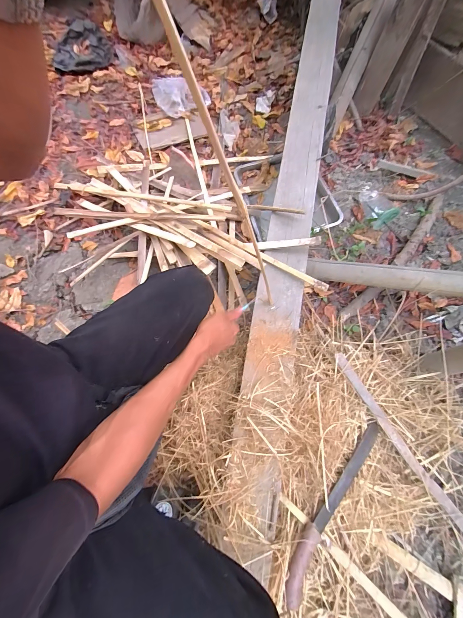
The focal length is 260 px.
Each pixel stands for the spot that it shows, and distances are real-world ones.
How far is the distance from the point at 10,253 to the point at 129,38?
1235 millimetres

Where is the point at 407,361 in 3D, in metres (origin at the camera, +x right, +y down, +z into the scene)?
(0.479, 0.142, 0.702)

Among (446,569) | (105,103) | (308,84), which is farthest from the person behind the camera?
(105,103)

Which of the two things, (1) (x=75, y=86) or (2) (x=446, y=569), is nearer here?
(2) (x=446, y=569)

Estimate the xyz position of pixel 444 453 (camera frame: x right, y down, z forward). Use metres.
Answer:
(0.534, 0.361, 0.646)

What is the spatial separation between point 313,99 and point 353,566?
4.080ft

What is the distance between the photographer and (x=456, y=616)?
54.4 centimetres

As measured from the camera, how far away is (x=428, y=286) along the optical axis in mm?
667

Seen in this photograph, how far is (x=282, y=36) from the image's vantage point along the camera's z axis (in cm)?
140.9

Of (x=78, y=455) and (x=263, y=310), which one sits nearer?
(x=78, y=455)

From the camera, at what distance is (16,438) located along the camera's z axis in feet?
0.87

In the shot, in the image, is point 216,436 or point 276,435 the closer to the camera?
point 276,435

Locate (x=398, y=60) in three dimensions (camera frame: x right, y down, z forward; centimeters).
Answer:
(62.3, -92.4, 96.0)

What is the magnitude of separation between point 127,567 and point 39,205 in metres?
1.09

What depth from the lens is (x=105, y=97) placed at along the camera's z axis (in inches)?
46.21

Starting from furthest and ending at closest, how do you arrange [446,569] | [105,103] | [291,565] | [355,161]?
[105,103] → [355,161] → [446,569] → [291,565]

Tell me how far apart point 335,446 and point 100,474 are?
0.52 metres

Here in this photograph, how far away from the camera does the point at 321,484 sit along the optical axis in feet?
1.83

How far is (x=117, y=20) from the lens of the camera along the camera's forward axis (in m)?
1.26

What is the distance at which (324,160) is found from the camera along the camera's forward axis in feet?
3.38

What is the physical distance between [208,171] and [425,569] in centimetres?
132.6

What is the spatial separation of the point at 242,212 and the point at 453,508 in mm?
827

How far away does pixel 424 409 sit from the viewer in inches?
25.46
